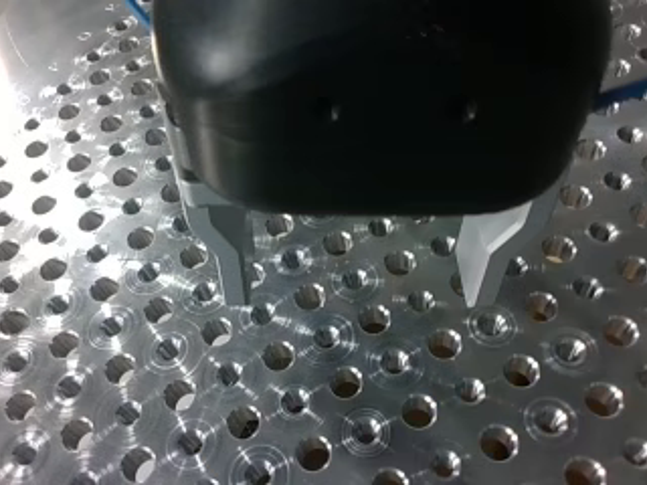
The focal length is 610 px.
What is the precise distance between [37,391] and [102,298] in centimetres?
3.2

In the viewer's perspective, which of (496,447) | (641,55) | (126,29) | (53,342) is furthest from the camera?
(126,29)

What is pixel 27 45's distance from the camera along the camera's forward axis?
26.3 cm

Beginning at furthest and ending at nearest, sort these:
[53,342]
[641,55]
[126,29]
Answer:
1. [126,29]
2. [641,55]
3. [53,342]

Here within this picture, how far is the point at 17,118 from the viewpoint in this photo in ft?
0.778

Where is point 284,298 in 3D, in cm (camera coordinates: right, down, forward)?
(-1.2, 1.6, 17.8)

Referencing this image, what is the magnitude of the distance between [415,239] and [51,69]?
168 millimetres

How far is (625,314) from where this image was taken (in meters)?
0.164

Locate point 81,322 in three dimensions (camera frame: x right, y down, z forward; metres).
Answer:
(-0.072, 0.024, 0.181)

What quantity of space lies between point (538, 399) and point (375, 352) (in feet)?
0.140

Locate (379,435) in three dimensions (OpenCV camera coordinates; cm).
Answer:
(1.4, 4.8, 15.3)

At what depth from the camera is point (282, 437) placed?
0.508 feet

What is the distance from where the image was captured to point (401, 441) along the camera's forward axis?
15.1 cm

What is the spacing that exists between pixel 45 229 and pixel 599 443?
17.6 centimetres

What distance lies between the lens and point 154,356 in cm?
17.2

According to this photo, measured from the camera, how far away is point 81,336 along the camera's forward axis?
0.178 meters

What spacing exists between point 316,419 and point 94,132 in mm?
139

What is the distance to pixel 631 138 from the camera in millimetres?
199

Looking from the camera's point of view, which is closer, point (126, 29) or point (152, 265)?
point (152, 265)

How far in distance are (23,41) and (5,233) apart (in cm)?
10.4

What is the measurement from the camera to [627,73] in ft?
0.701

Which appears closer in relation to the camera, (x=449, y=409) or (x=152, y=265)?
(x=449, y=409)
